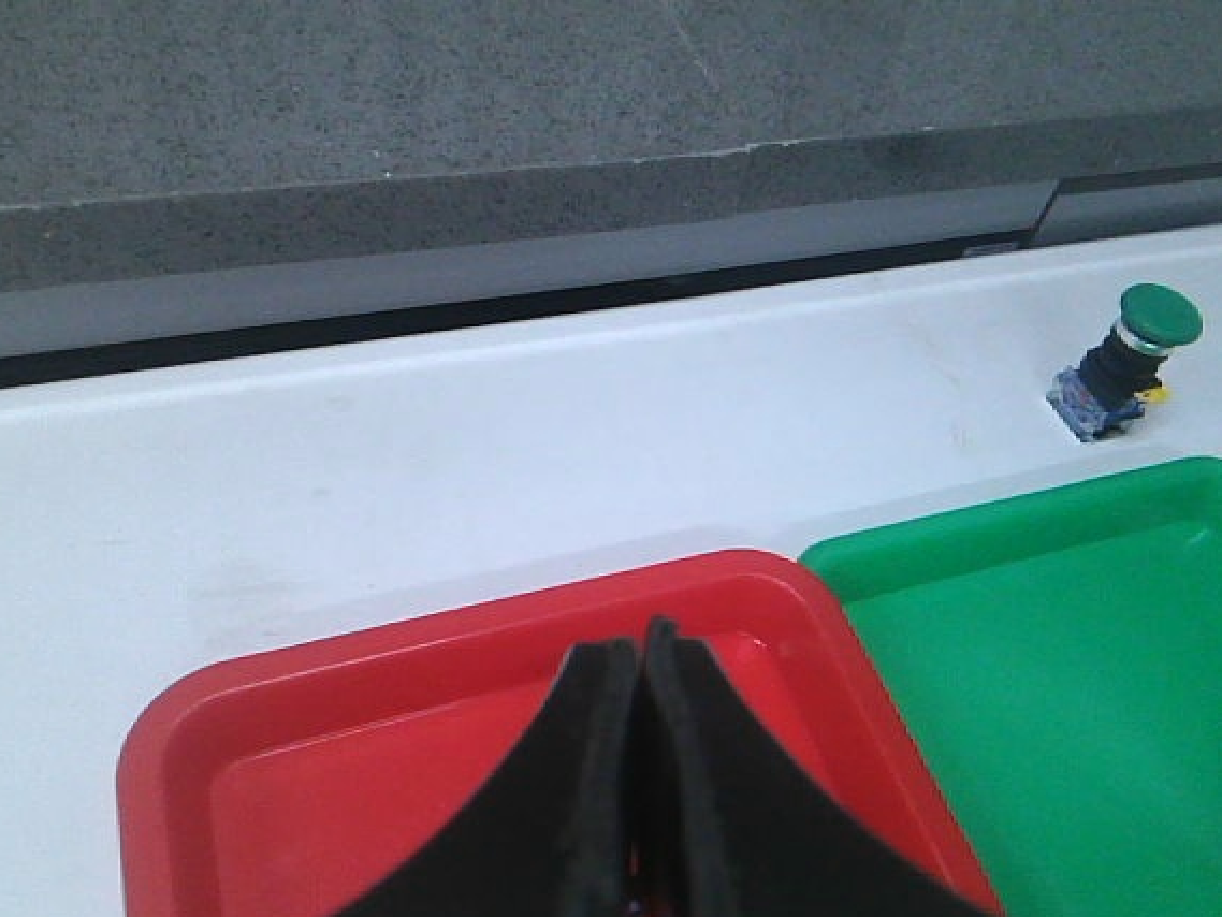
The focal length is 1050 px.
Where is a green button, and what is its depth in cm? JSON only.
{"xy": [1160, 316], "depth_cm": 48.4}
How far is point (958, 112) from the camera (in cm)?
52.7
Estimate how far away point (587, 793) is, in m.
0.085
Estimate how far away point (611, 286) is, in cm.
55.1
